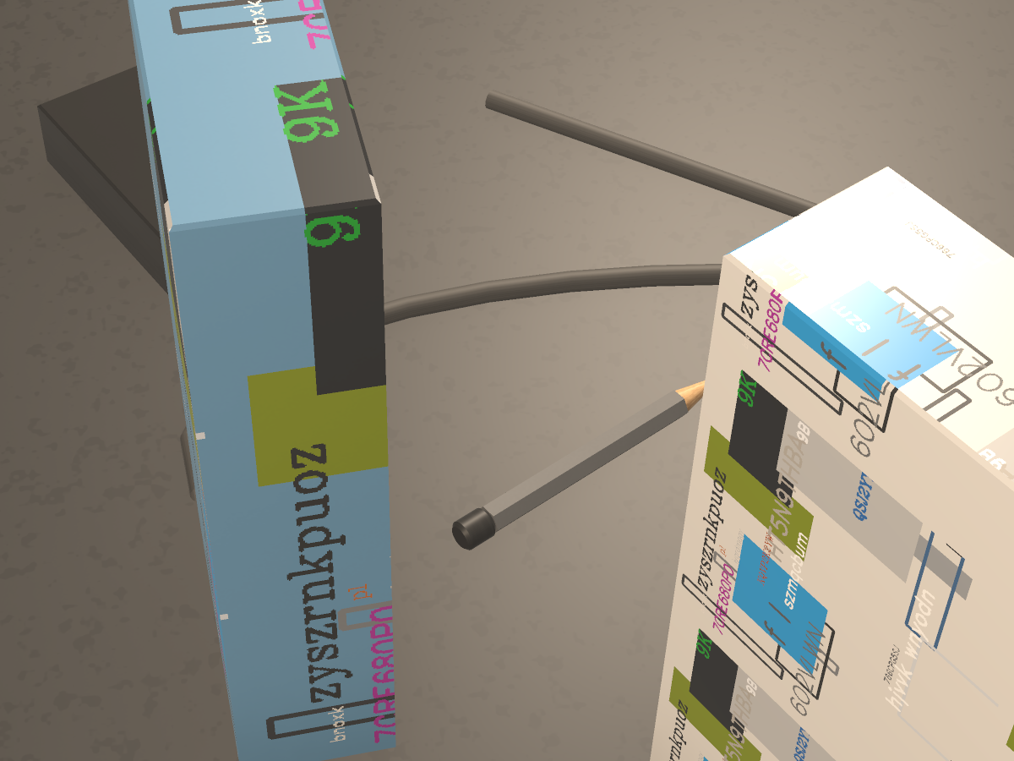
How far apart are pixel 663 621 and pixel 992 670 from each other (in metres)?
0.17

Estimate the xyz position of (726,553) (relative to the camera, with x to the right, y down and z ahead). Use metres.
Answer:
(0.044, 0.035, 0.389)

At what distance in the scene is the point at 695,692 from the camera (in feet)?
1.40

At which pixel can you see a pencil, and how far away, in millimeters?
(574,467), 517 millimeters

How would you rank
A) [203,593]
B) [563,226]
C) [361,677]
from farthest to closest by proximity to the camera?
1. [563,226]
2. [203,593]
3. [361,677]

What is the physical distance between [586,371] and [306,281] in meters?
0.21

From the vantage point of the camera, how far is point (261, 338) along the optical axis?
356 millimetres

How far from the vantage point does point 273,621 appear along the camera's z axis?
1.370ft

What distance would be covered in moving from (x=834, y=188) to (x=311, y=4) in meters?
0.27

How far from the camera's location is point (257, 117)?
0.35 m

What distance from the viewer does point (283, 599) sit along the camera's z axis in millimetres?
413

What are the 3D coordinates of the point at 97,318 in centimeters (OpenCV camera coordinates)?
(-11.9, -1.8, 56.2)

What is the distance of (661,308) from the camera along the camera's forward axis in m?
0.57

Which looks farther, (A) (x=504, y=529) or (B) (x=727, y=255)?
(A) (x=504, y=529)

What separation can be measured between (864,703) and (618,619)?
0.13m

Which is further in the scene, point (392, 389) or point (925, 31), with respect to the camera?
point (925, 31)

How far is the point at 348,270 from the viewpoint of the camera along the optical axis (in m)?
0.35

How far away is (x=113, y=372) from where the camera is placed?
547 millimetres
